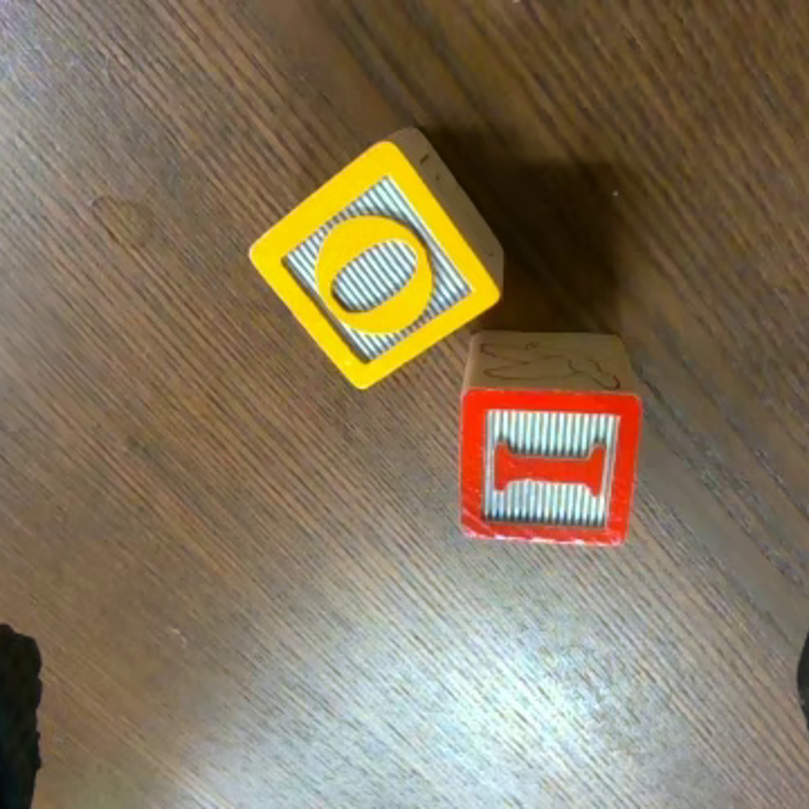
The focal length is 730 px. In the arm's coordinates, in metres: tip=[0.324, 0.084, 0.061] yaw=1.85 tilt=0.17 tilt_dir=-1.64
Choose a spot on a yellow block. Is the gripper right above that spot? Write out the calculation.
Yellow block: pixel (412, 214)
Spot straight below the gripper: (443, 434)
Error right in the image ~ -0.004 m
Error up in the image ~ 0.051 m
Image right, in the arm's axes = (cos(yaw), sin(yaw)) = (cos(1.85), sin(1.85)) = (-0.276, 0.961)
Image up, in the arm's axes = (-sin(yaw), cos(yaw)) = (-0.961, -0.276)
Move = error right * image right + error up * image up = -0.004 * (-0.276, 0.961) + 0.051 * (-0.961, -0.276) = (-0.048, -0.018) m
Goal = tip + move = (0.324, 0.084) + (-0.048, -0.018) = (0.276, 0.066) m
Distance to move = sqrt((-0.048)**2 + (-0.018)**2) = 0.051 m
Lined up (within 0.02 m)? 0.051 >= 0.02, so no
